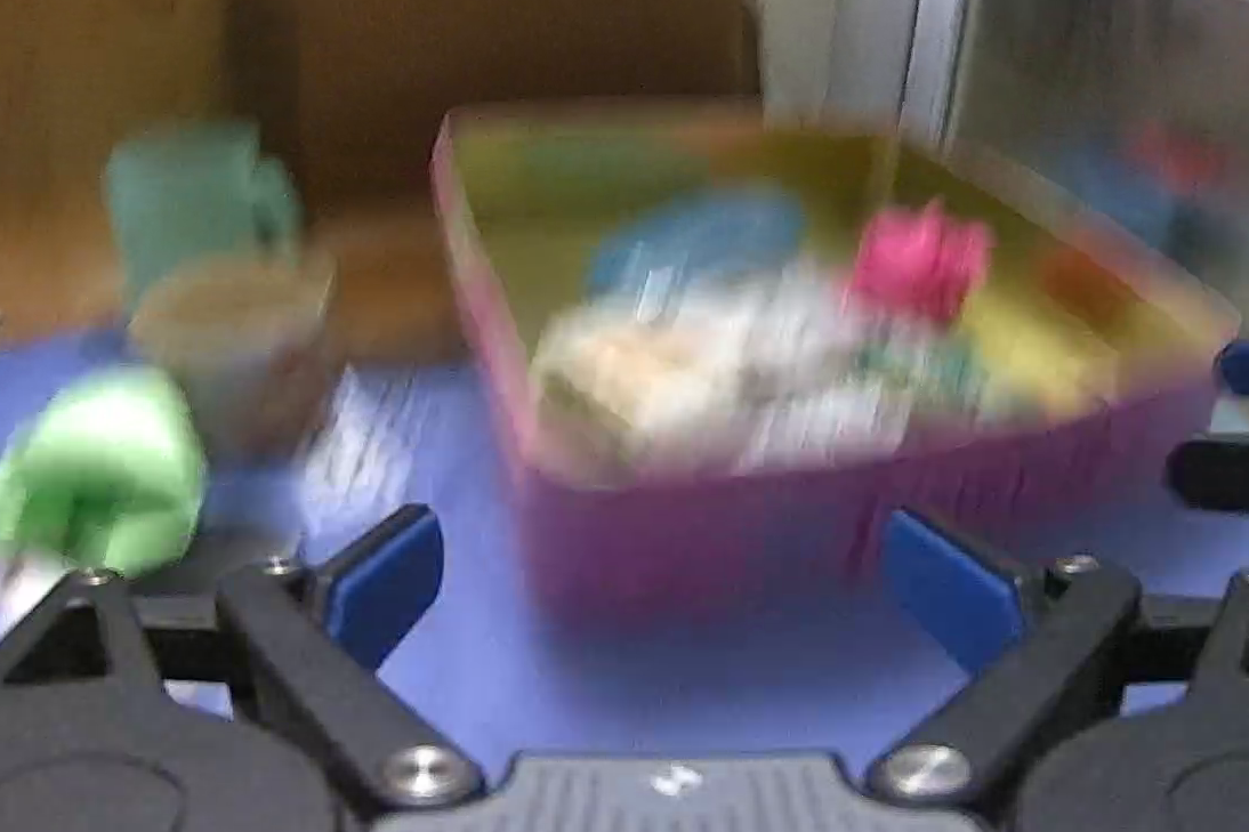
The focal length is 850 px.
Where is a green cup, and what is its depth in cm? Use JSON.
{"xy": [187, 192], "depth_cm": 35.6}
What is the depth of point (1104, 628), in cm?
7.8
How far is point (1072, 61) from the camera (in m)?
0.552
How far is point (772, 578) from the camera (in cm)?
24.9
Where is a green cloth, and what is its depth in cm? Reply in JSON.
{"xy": [98, 481], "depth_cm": 22.6}
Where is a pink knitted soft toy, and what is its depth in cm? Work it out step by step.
Location: (924, 264)
Opposite edges: (861, 243), (983, 279)
Size in pixels = sqrt((983 - 861)**2 + (279 - 243)**2) = 127 px
Physical size ~ 6.1 cm
Distance = focal length * physical size / size in pixels = 850 * 6.1 / 127 = 40.8 cm
